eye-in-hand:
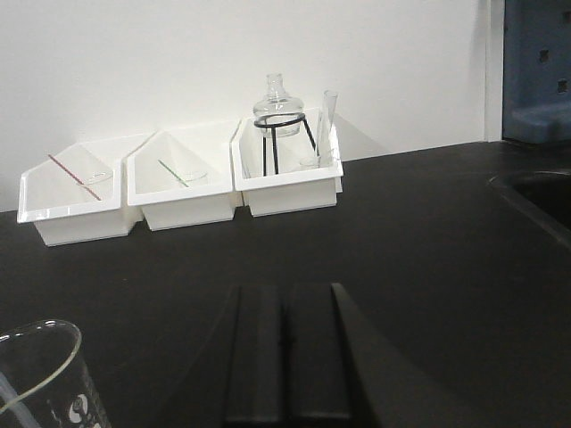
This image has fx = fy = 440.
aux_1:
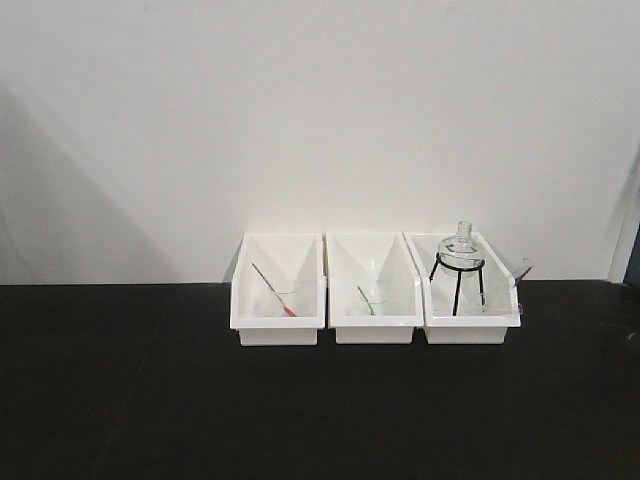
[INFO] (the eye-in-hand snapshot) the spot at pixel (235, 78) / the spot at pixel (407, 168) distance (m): 0.338
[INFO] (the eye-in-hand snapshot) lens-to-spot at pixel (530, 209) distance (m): 0.546
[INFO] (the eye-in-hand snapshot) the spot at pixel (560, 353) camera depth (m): 0.336
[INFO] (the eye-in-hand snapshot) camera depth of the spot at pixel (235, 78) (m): 0.783
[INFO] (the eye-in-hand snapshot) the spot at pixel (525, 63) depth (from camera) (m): 0.745
